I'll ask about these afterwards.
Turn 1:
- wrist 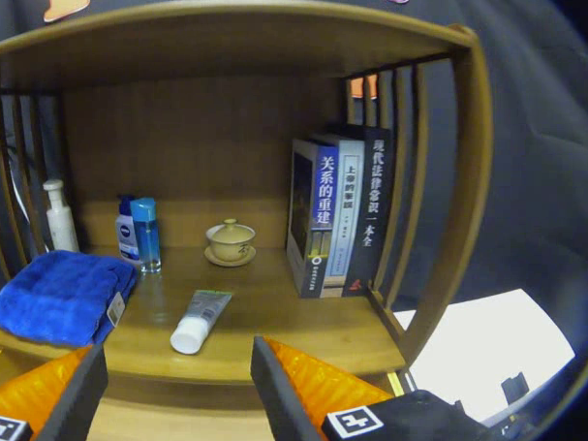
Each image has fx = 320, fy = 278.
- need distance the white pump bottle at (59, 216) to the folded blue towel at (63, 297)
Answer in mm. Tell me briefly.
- About 201 mm.
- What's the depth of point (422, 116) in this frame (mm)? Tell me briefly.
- 331 mm or so.
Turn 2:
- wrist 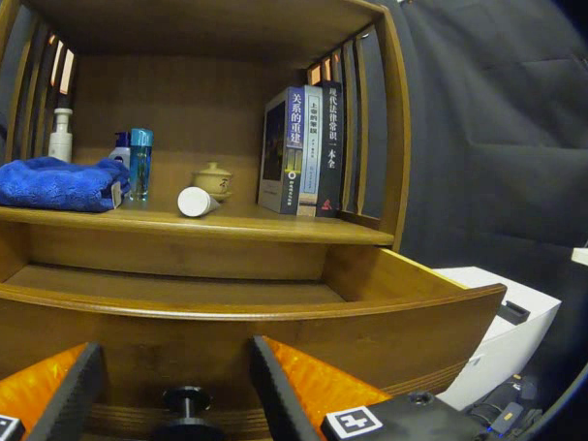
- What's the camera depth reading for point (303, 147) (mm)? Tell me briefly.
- 540 mm, roughly.
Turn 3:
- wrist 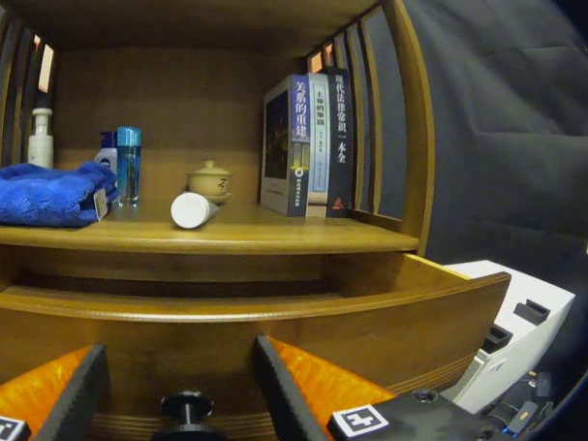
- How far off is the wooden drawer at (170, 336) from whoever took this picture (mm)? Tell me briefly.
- I'd estimate 134 mm.
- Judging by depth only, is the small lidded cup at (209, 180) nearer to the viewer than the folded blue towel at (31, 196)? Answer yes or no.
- no
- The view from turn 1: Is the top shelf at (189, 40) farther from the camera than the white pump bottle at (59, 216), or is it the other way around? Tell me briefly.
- The white pump bottle, by depth.
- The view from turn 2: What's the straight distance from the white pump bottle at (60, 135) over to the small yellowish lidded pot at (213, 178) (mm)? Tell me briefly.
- 313 mm or so.
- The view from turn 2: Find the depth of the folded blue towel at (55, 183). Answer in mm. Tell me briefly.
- I'd say 284 mm.
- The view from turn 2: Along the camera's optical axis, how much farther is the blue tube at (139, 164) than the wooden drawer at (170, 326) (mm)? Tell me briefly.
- 388 mm more distance.
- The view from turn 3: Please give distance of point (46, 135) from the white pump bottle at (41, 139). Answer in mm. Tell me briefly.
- That's roughly 15 mm.
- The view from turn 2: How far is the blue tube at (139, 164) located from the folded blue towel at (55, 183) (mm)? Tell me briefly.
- I get 249 mm.
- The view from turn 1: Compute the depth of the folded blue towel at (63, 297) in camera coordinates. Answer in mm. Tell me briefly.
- It's roughly 309 mm from the lens.
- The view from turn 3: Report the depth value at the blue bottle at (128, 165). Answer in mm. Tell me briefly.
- It's 460 mm away.
